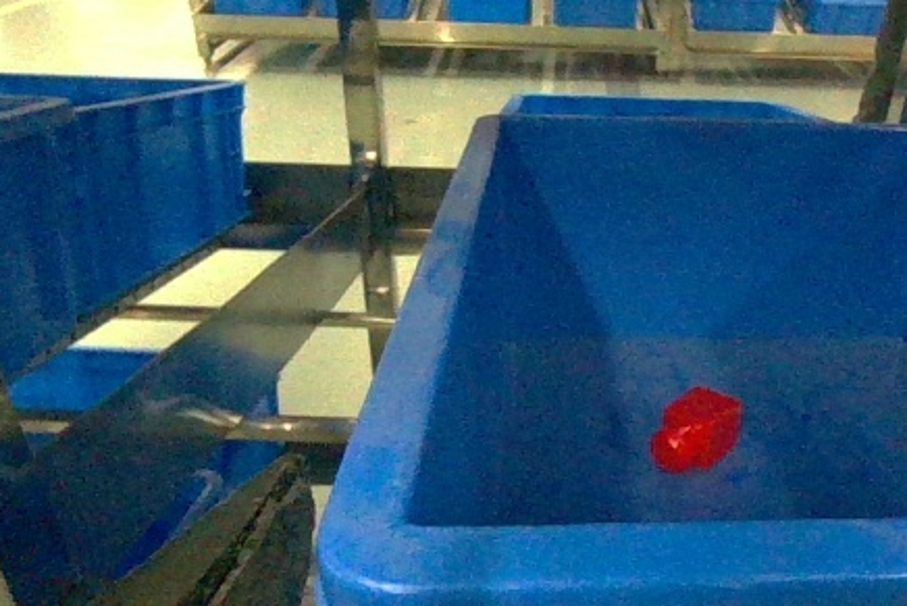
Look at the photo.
I want to know how far the small red block seen at (700, 425) is from the camera. Round it.
Answer:
19 inches
Must the end effector translate rightward to align with the small red block seen at (700, 425)?
Answer:
yes
